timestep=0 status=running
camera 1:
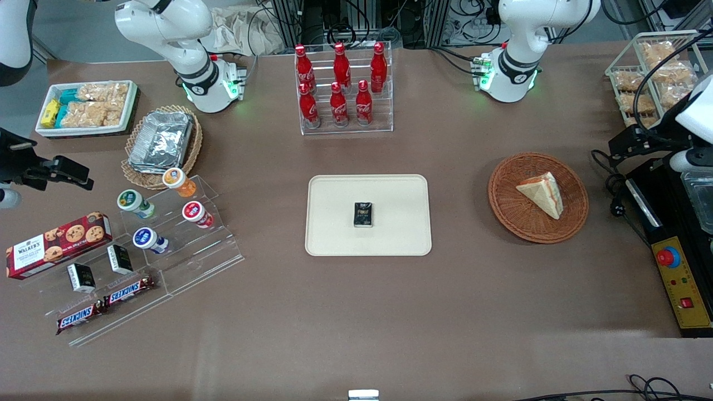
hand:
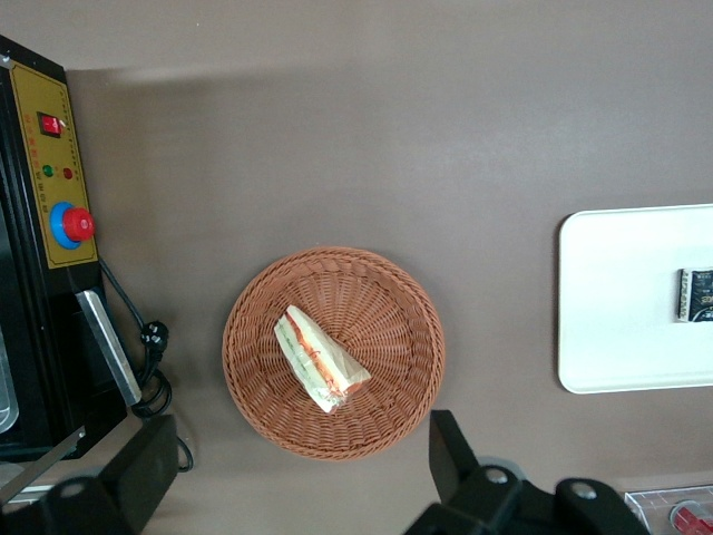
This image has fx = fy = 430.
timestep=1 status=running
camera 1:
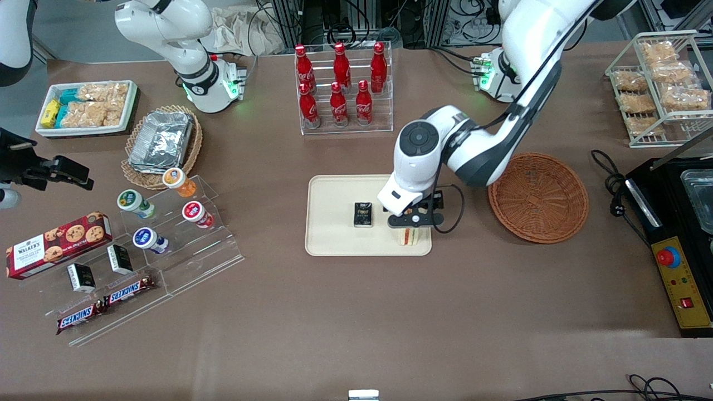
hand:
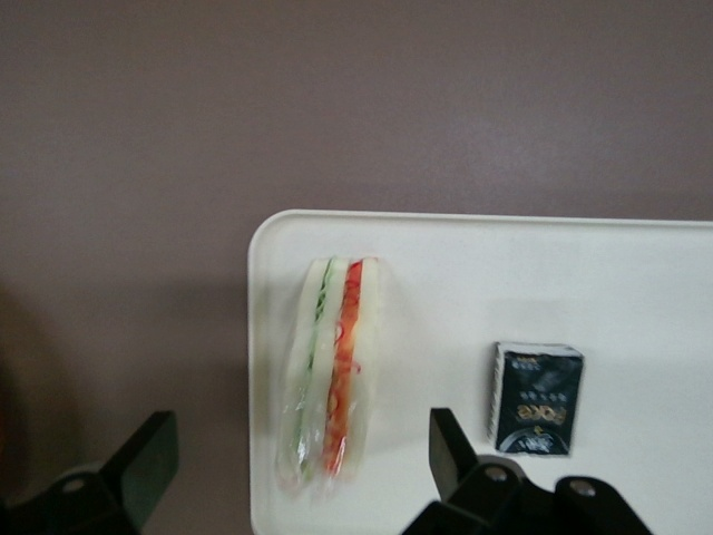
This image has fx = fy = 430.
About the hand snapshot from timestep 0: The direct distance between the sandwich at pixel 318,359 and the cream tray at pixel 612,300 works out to 0.428 m.
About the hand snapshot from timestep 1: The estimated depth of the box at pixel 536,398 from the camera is 0.293 m.
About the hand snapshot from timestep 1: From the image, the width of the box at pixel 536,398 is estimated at 0.056 m.
